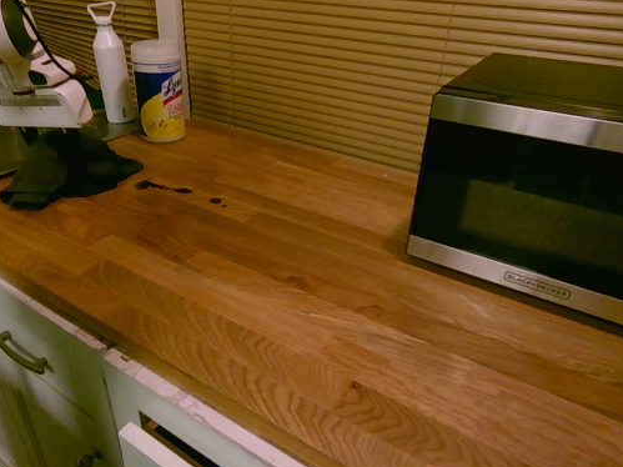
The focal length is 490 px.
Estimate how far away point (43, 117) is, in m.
0.851
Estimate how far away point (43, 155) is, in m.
0.934
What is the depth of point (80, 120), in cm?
82.6
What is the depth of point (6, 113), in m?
0.878
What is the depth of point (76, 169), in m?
0.906
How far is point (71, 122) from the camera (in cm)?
83.3
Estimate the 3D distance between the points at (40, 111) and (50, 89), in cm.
6.6
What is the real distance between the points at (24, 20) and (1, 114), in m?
0.239
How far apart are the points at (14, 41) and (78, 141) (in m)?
0.224
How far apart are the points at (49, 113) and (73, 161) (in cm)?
9.6
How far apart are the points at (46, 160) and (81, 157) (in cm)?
8.6
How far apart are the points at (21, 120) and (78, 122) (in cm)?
12.6
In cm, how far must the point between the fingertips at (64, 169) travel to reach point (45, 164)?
3.9
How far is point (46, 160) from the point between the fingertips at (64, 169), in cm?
4.1
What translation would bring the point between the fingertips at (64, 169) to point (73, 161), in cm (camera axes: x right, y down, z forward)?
3.1, -0.9, -3.8
